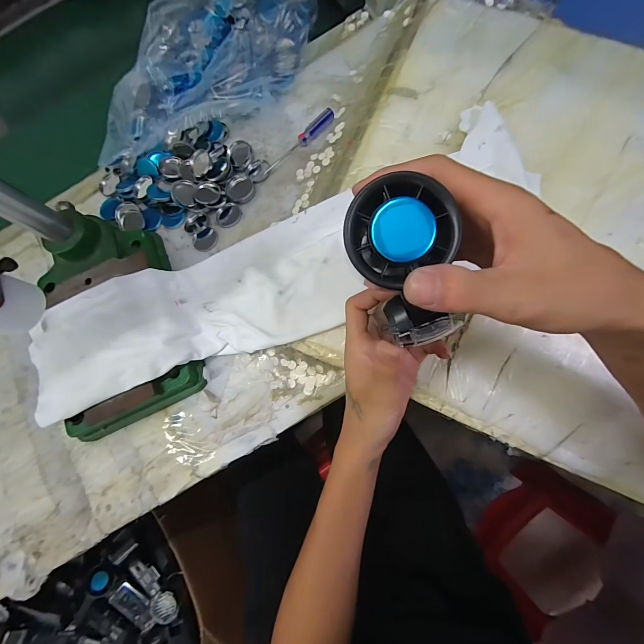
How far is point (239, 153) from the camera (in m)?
0.38
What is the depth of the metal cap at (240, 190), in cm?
37.1
